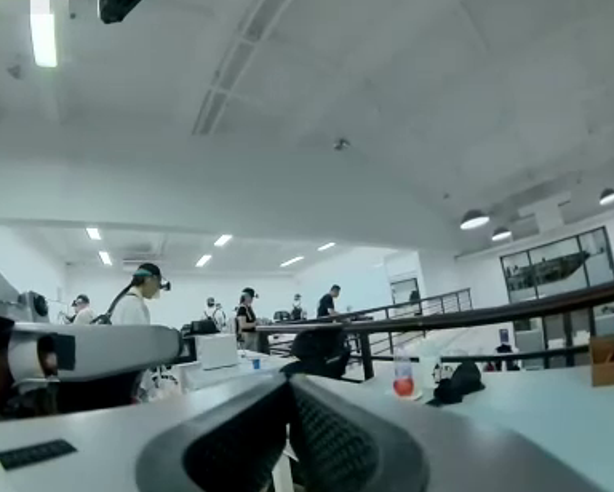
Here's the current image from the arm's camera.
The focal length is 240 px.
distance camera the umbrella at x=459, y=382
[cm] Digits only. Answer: 77
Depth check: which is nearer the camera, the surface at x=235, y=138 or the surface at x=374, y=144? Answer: surface at x=235, y=138
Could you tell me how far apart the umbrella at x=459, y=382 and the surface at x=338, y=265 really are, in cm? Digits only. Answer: 579
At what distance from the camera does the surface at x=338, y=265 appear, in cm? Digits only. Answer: 655
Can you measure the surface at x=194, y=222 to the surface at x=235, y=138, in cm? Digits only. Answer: 135
